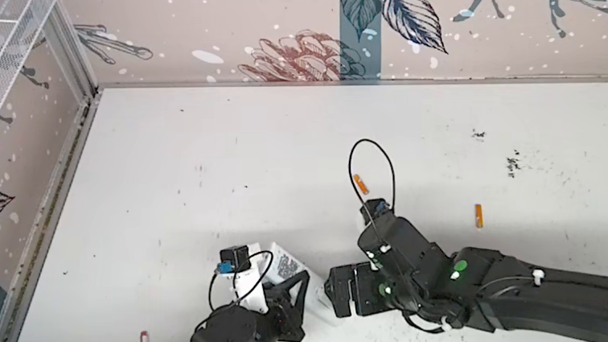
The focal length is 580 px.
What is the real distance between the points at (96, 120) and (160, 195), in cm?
26.5
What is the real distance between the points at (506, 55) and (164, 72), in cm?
73.6
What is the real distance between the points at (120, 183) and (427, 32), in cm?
68.0
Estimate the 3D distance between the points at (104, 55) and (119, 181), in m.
0.306
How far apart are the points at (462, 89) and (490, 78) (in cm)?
7.6
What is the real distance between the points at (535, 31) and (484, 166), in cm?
31.9
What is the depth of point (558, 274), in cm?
56.3
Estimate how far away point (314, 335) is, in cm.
89.9
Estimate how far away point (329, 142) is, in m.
1.140
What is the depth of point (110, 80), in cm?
130.3
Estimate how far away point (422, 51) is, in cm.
124.7
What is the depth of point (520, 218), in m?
1.033
